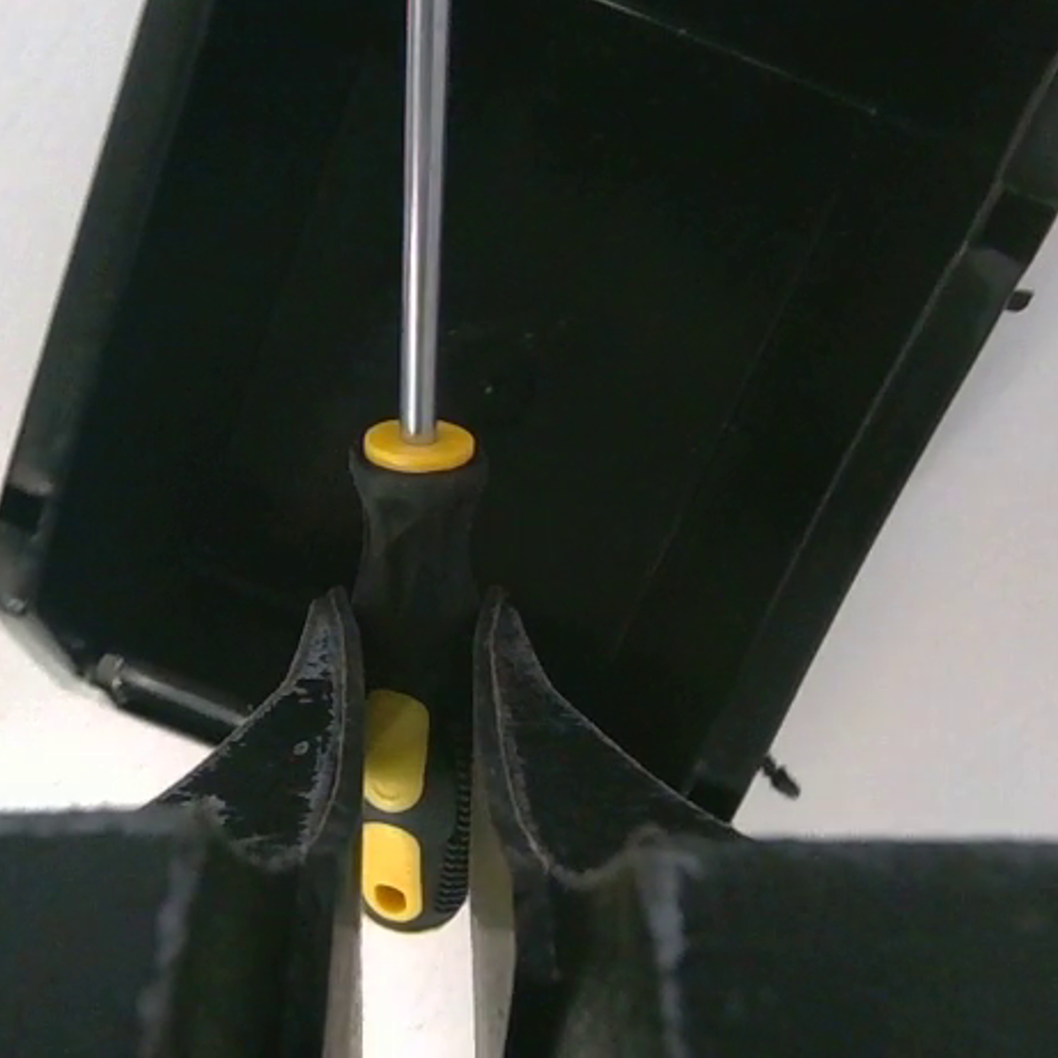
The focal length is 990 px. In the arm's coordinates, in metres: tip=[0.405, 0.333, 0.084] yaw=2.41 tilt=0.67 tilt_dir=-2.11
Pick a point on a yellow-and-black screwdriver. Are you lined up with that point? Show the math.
Yellow-and-black screwdriver: pixel (418, 462)
Spot straight below the gripper: (476, 509)
Error right in the picture ≈ 0.002 m
Error up in the picture ≈ 0.029 m
Picture right, in the arm's axes = (cos(yaw), sin(yaw)) = (cos(2.41), sin(2.41)) = (-0.744, 0.668)
Picture up, in the arm's axes = (-sin(yaw), cos(yaw)) = (-0.668, -0.744)
Move = error right · picture right + error up · picture up = 0.002 · (-0.744, 0.668) + 0.029 · (-0.668, -0.744) = (-0.021, -0.020) m
Target = tip + move = (0.405, 0.333) + (-0.021, -0.020) = (0.384, 0.313) m
Length of the move = √((-0.021)² + (-0.020)²) = 0.029 m
Lined up (within 0.02 m)? 0.029 ≥ 0.02, so no
